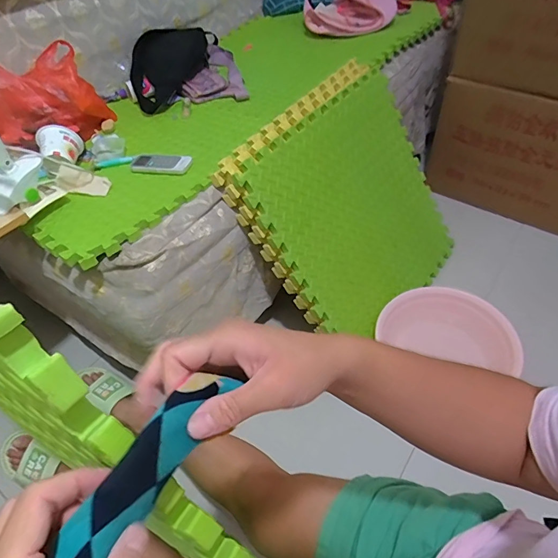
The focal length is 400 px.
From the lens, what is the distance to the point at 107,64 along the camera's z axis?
1.196m

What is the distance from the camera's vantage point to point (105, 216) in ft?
2.590

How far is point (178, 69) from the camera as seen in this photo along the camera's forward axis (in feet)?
4.024

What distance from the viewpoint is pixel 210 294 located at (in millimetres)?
859

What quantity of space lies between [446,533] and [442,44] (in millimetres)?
1669

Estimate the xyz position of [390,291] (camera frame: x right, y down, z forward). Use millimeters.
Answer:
(303, 33, 1079)

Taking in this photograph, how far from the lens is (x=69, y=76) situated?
0.961m

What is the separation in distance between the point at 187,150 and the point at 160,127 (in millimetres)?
164

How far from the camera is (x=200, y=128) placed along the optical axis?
3.391 feet

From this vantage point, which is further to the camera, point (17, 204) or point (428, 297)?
point (428, 297)

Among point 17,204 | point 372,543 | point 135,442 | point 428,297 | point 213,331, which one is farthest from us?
point 428,297

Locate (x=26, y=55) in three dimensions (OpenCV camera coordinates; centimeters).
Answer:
(-65.3, -57.9, 104.1)

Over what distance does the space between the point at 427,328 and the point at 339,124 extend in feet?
1.961

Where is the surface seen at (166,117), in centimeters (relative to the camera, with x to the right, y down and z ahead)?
(-30.8, -44.0, 109.4)

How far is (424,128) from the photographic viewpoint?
1.591 m

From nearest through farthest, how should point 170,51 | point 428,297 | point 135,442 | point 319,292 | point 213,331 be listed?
point 135,442 → point 213,331 → point 319,292 → point 428,297 → point 170,51

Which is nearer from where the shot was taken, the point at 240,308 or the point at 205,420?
the point at 205,420

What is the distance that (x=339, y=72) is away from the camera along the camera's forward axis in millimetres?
1074

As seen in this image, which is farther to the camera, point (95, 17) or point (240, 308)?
point (95, 17)

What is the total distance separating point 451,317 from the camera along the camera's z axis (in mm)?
1085

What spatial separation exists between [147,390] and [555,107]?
1.294m

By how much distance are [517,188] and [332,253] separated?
0.791m

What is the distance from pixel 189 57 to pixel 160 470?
1305 millimetres
